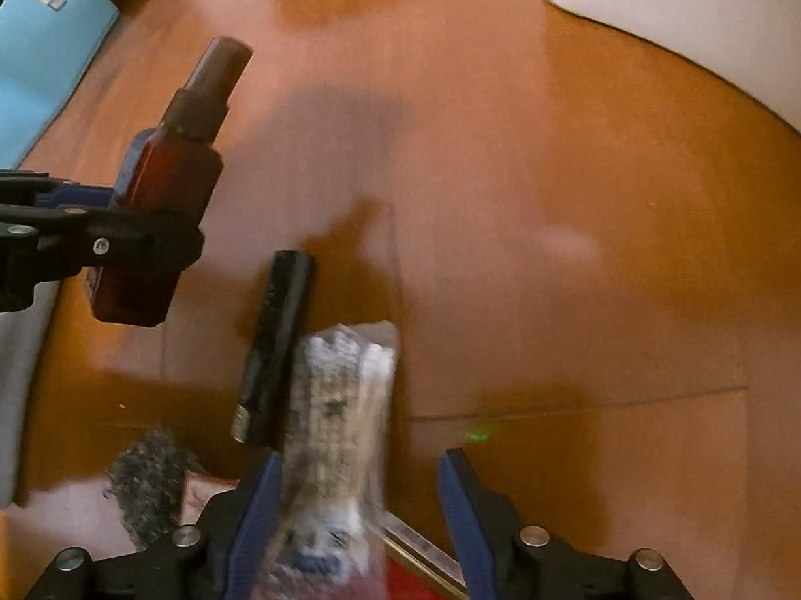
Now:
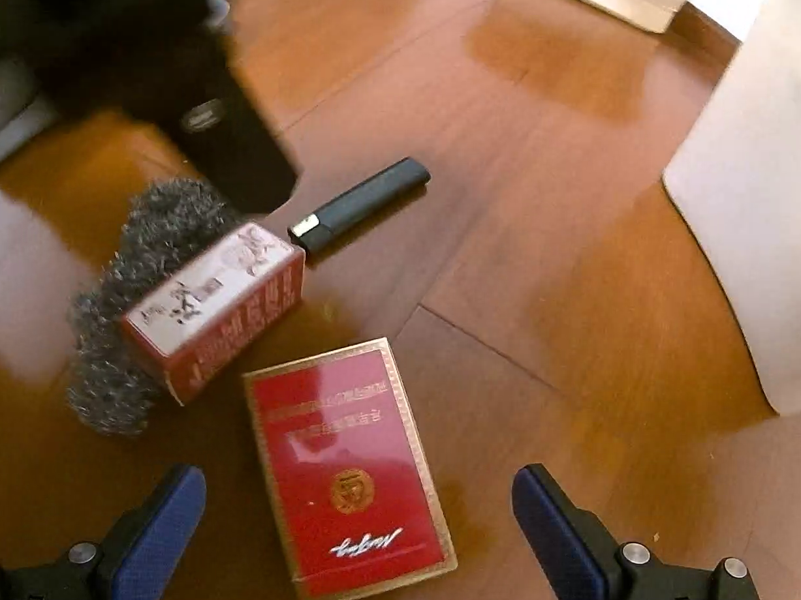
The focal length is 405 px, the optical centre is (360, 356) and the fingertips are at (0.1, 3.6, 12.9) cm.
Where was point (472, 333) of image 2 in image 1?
[484, 408]
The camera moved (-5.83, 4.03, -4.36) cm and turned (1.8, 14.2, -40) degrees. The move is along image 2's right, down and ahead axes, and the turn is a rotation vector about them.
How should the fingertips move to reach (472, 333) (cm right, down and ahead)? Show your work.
In image 1: (484, 408)
Lens distortion: small
Corrected for the turn = (484, 408) rotated by (-1.8, -14.2, 40) degrees = (324, 451)
Shift in x = 324 − 472 = -148 px
Pixels from centre = 324 − 360 = -36 px
Depth = (focal length × move right − pixels from centre × move ahead) ÷ shift = (405 × (-5.83) − (-36) × (-4.36)) ÷ (-148) = (-2361.15 − 156.96) ÷ (-148) = -2518.11 ÷ (-148) = 17.0 cm
Right of the camera ≈ 4.9 cm
Down from the camera ≈ -1.0 cm
From the fingertips = (right, down, depth) − fingertips = (4.9, -1.0, 17.0) − (0.1, 3.6, 12.9) = (4.8, -4.6, 4.1) cm
Would closing now pinch that exact spot? no
